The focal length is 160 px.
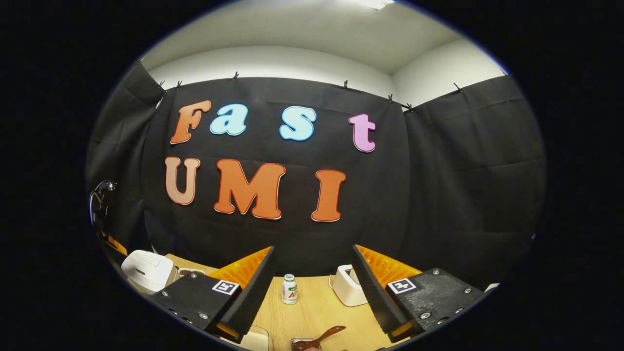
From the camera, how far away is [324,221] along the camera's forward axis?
0.783 metres

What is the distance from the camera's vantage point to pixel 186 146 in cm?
64.9

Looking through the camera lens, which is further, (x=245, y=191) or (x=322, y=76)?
(x=322, y=76)

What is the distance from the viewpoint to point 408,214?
0.841 m

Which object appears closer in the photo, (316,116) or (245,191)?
(245,191)

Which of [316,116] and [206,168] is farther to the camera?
[316,116]

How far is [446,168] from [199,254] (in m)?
1.522

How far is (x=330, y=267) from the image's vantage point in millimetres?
764

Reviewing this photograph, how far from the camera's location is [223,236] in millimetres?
670

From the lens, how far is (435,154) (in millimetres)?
715

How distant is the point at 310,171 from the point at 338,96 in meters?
0.597

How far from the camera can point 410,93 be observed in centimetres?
145.3

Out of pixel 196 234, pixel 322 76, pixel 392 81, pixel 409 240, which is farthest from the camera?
pixel 392 81

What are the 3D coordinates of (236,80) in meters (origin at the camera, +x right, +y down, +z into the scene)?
(-0.511, -0.733, 0.729)

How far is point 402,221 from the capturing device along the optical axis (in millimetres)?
868

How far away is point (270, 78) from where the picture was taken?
0.784 metres

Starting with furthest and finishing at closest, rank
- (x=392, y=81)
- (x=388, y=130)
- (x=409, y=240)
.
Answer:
(x=392, y=81) > (x=388, y=130) > (x=409, y=240)

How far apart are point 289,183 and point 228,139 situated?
0.421m

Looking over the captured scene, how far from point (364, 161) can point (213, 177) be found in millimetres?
830

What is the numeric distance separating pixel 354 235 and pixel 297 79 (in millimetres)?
1152

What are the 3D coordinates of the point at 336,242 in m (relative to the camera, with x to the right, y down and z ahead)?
(0.123, 0.394, 0.786)

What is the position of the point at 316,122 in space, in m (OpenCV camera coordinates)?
(0.014, -0.358, 0.818)

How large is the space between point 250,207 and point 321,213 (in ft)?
1.191
